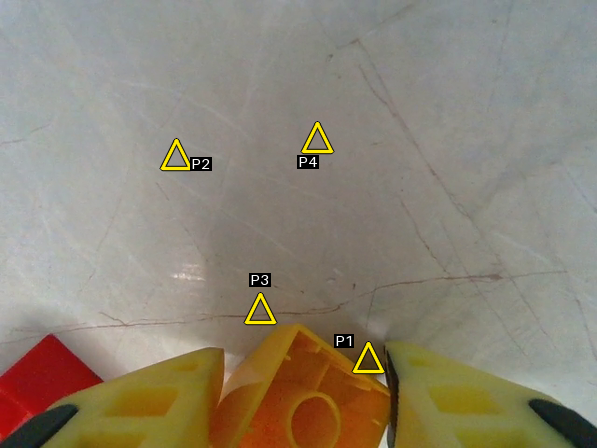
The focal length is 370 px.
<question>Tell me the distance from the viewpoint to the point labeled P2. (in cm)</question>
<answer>8</answer>
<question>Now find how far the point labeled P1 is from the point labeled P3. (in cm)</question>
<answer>3</answer>
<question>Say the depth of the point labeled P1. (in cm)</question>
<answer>9</answer>
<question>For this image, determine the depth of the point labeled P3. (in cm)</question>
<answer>9</answer>
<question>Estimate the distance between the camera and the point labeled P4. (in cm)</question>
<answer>7</answer>
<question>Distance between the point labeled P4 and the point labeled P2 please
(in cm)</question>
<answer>3</answer>
